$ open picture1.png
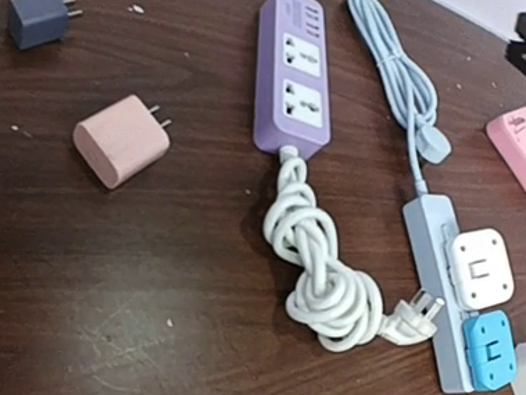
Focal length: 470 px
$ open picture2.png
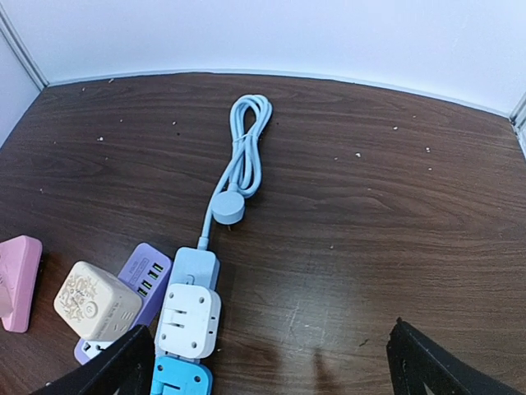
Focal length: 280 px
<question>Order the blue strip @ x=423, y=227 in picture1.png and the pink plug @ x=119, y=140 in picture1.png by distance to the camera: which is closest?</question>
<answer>The pink plug, I think.</answer>
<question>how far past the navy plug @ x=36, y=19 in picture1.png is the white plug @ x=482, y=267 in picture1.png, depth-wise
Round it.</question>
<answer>About 10 cm.</answer>
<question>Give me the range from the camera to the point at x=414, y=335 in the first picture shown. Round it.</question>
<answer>Estimated at 31 cm.</answer>
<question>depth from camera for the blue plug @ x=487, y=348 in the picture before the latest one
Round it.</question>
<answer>It's 34 cm away.</answer>
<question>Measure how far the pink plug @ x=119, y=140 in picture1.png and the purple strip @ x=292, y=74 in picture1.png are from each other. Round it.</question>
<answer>That's roughly 15 cm.</answer>
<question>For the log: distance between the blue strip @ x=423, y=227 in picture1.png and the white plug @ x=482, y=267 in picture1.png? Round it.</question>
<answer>Approximately 6 cm.</answer>
